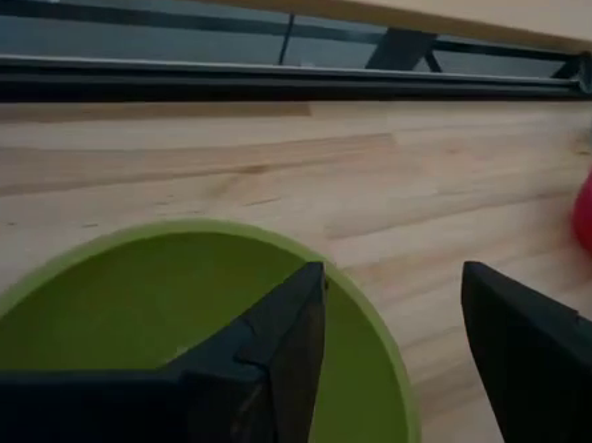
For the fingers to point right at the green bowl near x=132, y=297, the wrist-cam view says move down.
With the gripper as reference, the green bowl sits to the left.
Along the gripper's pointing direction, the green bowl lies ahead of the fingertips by 8.1 centimeters.
